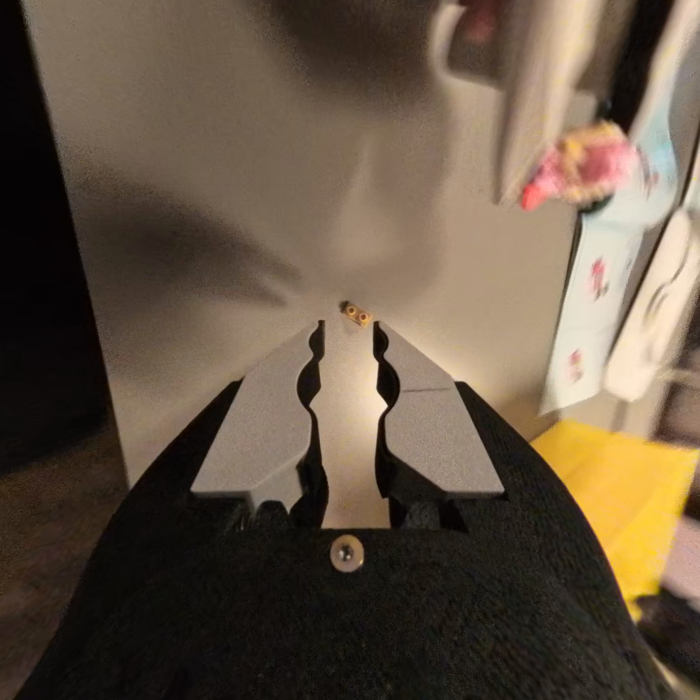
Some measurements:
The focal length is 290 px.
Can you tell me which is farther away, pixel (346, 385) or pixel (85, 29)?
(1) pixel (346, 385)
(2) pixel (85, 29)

(1) pixel (346, 385)

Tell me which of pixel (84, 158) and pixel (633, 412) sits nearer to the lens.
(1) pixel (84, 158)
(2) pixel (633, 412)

(1) pixel (84, 158)

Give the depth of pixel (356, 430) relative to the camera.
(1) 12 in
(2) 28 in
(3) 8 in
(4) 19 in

(3) 8 in

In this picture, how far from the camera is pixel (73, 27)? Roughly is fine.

4 in

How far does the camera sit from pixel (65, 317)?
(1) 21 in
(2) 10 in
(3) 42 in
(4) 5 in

(4) 5 in

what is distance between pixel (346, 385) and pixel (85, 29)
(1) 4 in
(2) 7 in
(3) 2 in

(2) 7 in

